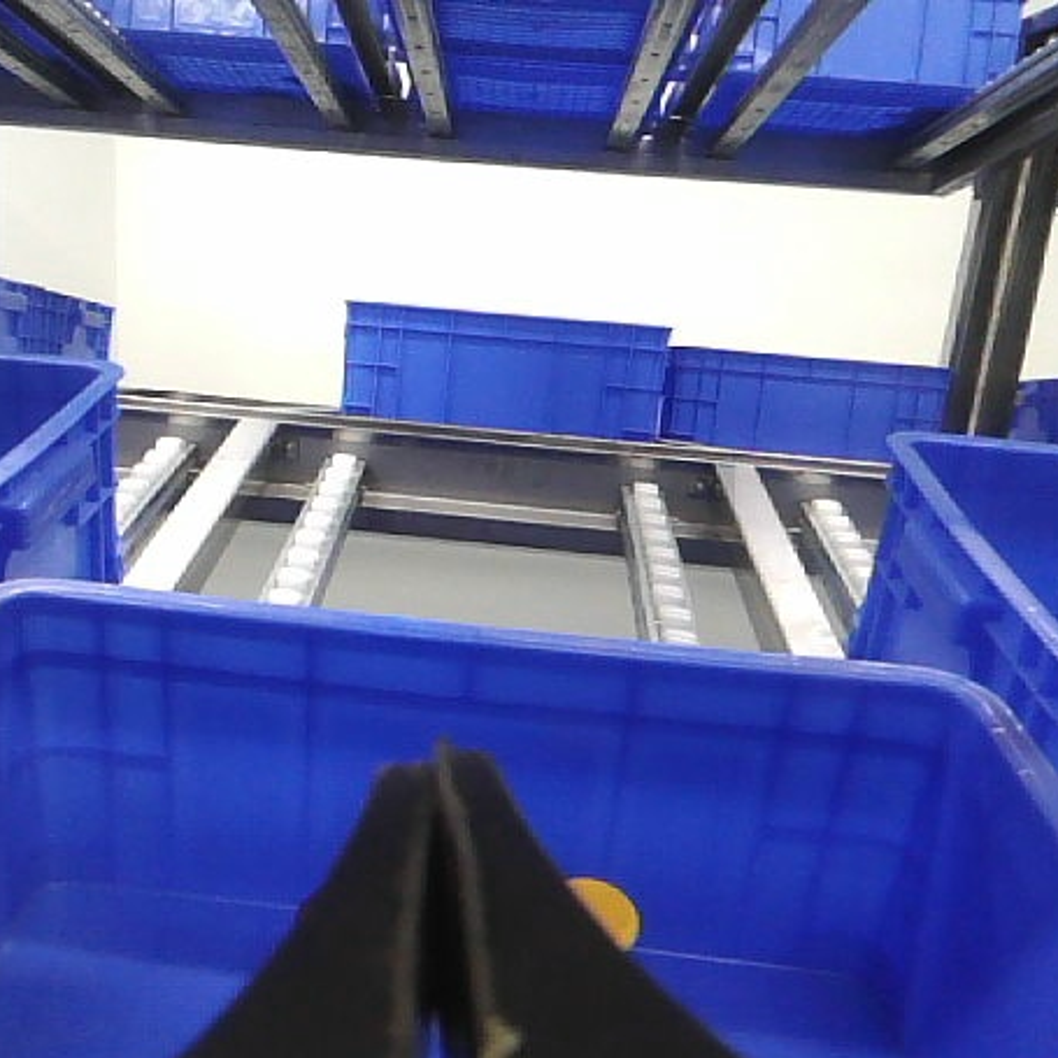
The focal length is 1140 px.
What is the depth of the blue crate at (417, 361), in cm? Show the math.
True span ≈ 42.6 cm
Edges: (347, 358), (662, 384)
Span in pixels = √((662 − 347)² + (384 − 358)²) = 316 px
Distance = focal length × true span ÷ span in pixels = 1140 × 42.6 ÷ 316 = 153.7 cm
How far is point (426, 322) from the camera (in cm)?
154.1
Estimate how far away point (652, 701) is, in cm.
48.8
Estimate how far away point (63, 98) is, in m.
2.058
